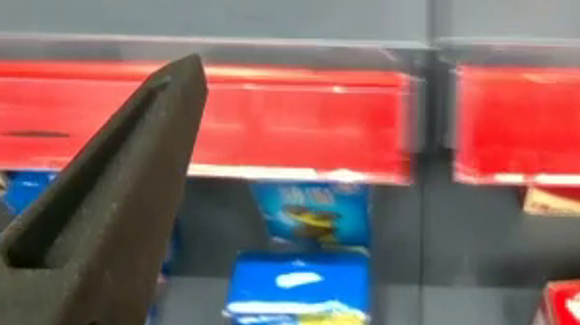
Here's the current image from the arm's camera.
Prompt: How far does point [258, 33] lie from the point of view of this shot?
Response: 223 millimeters, roughly.

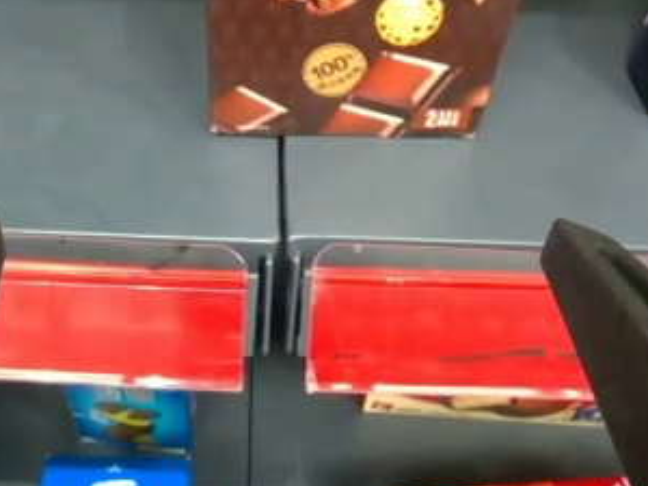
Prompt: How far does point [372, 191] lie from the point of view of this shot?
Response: 238 millimeters, roughly.

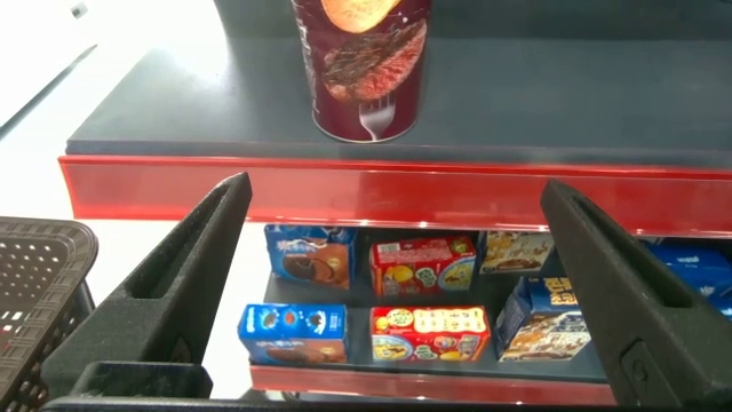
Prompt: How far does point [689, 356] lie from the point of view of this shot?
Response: 66 millimeters, roughly.

